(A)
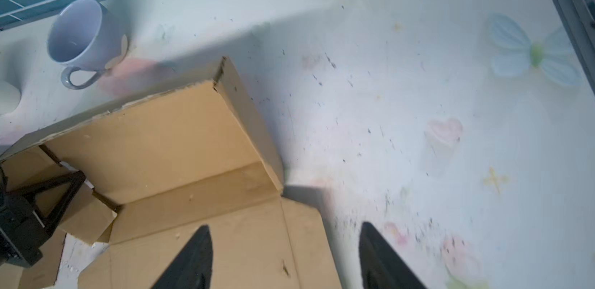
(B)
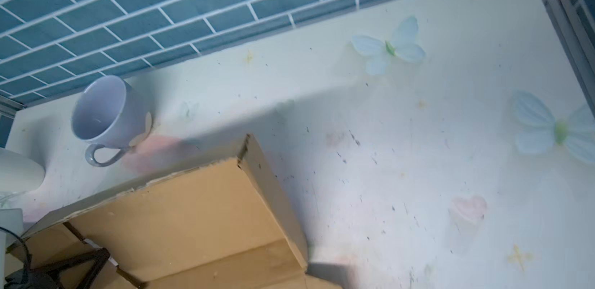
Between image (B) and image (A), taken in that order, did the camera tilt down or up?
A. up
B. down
B. down
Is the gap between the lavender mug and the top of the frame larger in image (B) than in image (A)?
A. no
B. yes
B. yes
